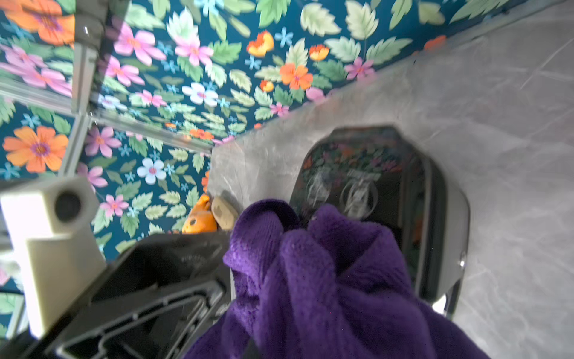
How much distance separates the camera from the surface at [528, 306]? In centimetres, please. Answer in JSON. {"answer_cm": 22.1}
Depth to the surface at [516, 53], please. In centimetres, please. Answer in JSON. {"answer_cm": 27.2}
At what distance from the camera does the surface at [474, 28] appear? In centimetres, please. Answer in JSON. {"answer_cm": 31.0}
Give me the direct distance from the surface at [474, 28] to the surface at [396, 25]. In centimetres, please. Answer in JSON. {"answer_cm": 11.6}
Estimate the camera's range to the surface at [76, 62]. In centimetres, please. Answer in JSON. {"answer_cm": 38.4}
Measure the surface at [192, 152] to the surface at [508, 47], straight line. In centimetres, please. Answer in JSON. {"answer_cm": 94.4}
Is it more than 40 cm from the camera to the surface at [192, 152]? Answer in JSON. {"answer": true}
